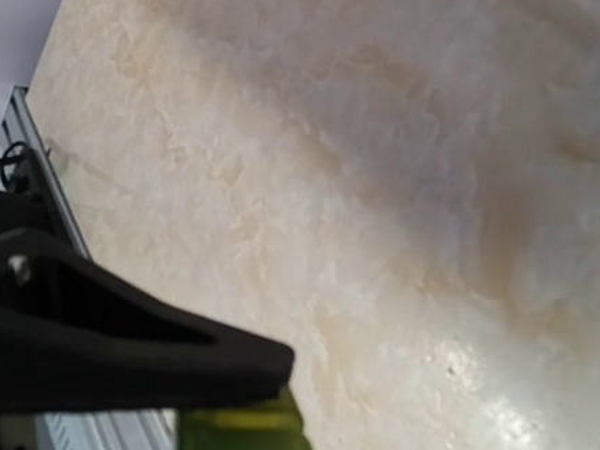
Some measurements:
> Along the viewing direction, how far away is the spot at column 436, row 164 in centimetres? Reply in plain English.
The spot at column 436, row 164 sits about 27.4 cm away.
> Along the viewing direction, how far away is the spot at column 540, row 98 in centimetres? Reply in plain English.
The spot at column 540, row 98 sits about 24.3 cm away.
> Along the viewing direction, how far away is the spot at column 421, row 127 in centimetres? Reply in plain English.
The spot at column 421, row 127 sits about 28.3 cm away.
